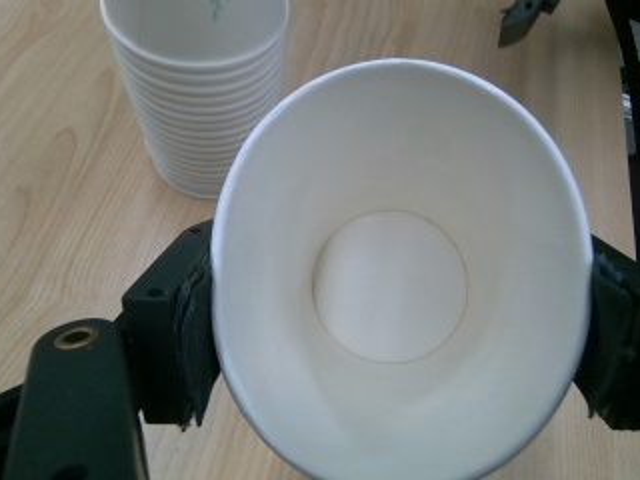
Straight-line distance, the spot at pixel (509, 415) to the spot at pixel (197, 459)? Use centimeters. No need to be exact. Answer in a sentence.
Measured point to point, the spot at pixel (509, 415) and the spot at pixel (197, 459) are 15 cm apart.
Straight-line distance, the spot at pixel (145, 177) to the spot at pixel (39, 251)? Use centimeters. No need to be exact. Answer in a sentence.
Measured point to point, the spot at pixel (145, 177) and the spot at pixel (39, 251) are 6 cm apart.
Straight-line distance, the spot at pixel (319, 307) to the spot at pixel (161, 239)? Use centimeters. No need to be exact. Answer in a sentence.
Measured point to point, the spot at pixel (319, 307) and the spot at pixel (161, 239) are 14 cm apart.
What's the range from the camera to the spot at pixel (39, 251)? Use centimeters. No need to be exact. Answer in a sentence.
Looking through the camera, the spot at pixel (39, 251) is about 22 cm away.
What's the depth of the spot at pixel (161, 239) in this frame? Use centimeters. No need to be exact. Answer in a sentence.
The spot at pixel (161, 239) lies at roughly 23 cm from the camera.
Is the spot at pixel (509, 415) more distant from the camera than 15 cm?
no
